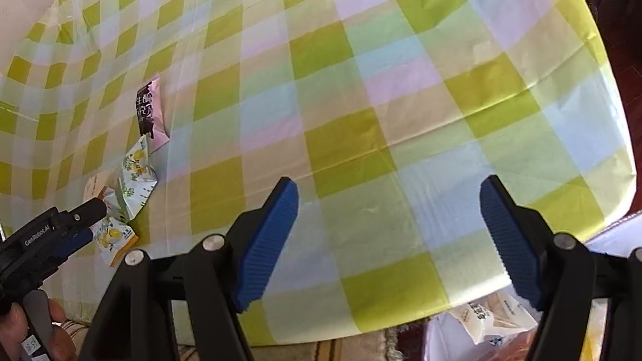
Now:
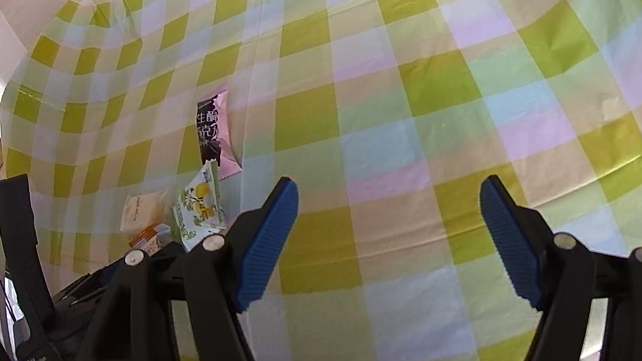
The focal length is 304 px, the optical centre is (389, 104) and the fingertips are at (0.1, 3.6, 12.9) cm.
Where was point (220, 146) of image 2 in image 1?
[153, 121]
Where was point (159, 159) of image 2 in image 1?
[112, 145]
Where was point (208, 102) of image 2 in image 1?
[144, 87]
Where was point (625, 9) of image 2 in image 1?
out of view
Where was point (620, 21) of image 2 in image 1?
out of view
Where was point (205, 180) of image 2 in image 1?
[141, 148]
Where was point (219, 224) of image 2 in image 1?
[151, 178]
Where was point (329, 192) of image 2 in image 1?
[228, 146]
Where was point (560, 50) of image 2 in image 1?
[432, 7]
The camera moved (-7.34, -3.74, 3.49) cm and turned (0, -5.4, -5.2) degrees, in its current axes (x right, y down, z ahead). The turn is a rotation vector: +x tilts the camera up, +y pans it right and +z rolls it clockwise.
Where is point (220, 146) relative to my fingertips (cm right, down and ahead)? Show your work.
Match in image 1: (153, 121)
Lens distortion: too large to triangulate
Depth ≈ 22.2 cm
Right of the camera ≈ -14.0 cm
Down from the camera ≈ 3.4 cm
From the fingertips = (right, down, depth) - fingertips = (-14.0, 3.4, 22.2) - (0.1, 3.6, 12.9) = (-14.1, -0.2, 9.3) cm
Between the fingers? no
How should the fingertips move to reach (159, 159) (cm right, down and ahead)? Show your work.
Match in image 1: (112, 145)
Lens distortion: too large to triangulate
Depth ≈ 24.5 cm
Right of the camera ≈ -24.0 cm
Down from the camera ≈ 5.7 cm
From the fingertips = (right, down, depth) - fingertips = (-24.0, 5.7, 24.5) - (0.1, 3.6, 12.9) = (-24.1, 2.1, 11.6) cm
Between the fingers? no
